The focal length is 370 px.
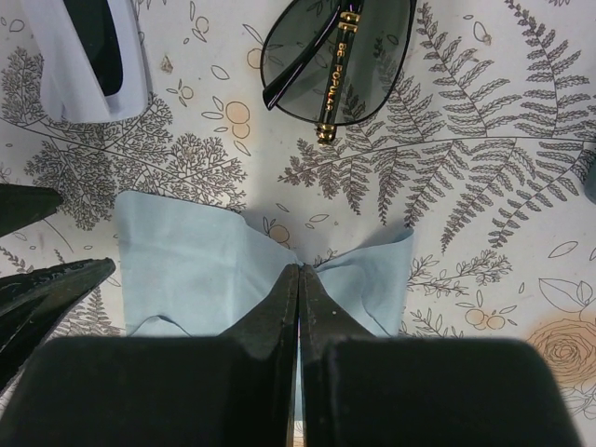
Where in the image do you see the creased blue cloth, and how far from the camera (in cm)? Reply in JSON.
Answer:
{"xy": [186, 262], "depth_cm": 19.6}

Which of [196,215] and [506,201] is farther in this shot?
[196,215]

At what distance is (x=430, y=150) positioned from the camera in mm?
154

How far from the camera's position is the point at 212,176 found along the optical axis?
6.90 inches

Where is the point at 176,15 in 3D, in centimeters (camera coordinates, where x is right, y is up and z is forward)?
(-5.2, 8.9, 15.1)

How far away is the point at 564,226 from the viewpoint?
156 millimetres

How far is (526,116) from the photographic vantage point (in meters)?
0.143

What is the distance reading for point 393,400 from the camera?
3.0cm

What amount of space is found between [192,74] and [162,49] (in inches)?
0.64

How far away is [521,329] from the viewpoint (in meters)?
0.178

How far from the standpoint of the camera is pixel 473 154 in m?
0.152

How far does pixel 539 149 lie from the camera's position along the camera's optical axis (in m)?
0.147

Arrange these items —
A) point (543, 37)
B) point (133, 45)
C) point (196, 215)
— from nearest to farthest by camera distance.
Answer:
point (543, 37)
point (133, 45)
point (196, 215)

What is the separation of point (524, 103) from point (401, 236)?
0.238 feet

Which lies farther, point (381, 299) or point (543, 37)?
point (381, 299)

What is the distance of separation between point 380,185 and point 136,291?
149 mm

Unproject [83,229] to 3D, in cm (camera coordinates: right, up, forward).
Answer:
(-12.1, -0.1, 20.0)

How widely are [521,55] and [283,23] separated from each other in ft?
0.301
